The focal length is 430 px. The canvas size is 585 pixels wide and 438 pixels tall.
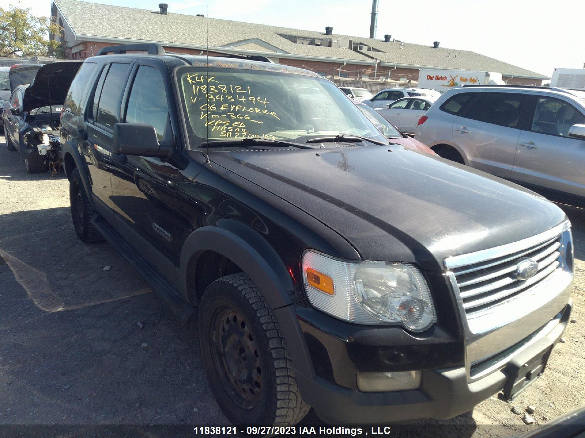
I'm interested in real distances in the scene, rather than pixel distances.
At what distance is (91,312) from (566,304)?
3.37 m

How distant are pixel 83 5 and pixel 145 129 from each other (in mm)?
28770

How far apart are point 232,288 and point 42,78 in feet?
23.2

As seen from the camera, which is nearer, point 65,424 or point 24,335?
point 65,424

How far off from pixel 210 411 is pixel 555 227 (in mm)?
2161

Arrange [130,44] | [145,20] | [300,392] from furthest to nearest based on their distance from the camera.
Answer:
[145,20]
[130,44]
[300,392]

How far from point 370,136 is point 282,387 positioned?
7.00 ft

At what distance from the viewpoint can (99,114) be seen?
3.96m

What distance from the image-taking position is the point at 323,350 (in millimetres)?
1693

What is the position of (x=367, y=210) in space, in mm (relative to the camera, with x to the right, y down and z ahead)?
(345, -37, 1963)

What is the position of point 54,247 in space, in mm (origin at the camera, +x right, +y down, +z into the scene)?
(-2688, 325, 4809)

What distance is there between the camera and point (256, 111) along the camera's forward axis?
2971 millimetres

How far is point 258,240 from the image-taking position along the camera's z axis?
6.49 ft

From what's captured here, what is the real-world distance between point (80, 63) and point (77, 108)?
123 inches

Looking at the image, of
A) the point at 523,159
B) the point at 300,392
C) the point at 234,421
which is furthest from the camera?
the point at 523,159

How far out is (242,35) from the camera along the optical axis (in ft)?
90.4

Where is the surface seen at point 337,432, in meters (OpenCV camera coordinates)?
(0.24, 1.15, 2.29)

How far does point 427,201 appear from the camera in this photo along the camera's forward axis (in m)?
2.11

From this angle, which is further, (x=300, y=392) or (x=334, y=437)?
(x=334, y=437)

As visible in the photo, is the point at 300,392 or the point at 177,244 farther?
the point at 177,244

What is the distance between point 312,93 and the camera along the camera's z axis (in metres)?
3.44

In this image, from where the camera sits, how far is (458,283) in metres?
1.73

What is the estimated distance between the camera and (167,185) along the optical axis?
8.92 feet
